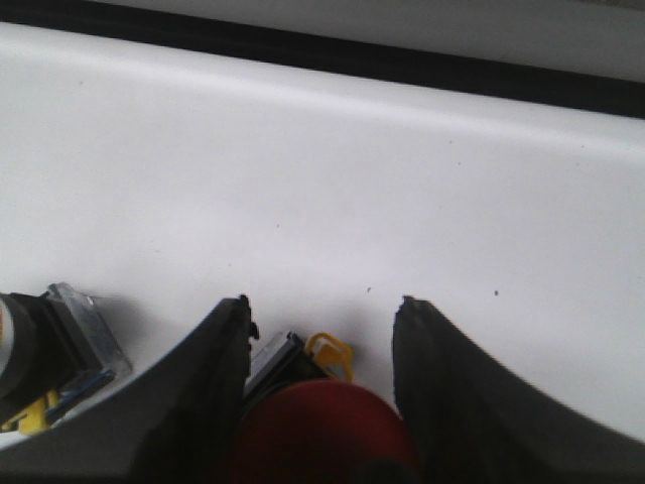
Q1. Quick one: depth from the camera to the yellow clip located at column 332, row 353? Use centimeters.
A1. 16.7 cm

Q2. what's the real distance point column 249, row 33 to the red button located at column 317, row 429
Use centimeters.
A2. 16.2 cm

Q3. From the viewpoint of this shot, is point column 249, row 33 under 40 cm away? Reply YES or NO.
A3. YES

